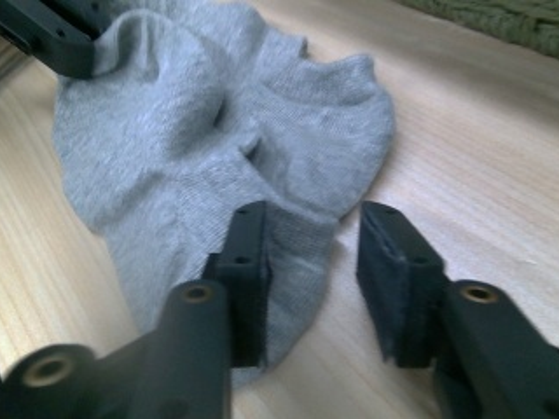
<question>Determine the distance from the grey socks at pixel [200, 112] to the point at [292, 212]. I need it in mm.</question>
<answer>51mm.</answer>
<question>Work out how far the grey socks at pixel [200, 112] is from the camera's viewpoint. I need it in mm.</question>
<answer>124mm.</answer>
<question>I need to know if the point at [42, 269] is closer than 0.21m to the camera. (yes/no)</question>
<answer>Yes.</answer>
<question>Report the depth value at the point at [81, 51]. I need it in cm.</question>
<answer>14.6cm.</answer>
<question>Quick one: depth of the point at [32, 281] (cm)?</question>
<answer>14.4cm.</answer>
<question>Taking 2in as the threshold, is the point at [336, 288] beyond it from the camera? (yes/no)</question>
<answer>Yes.</answer>
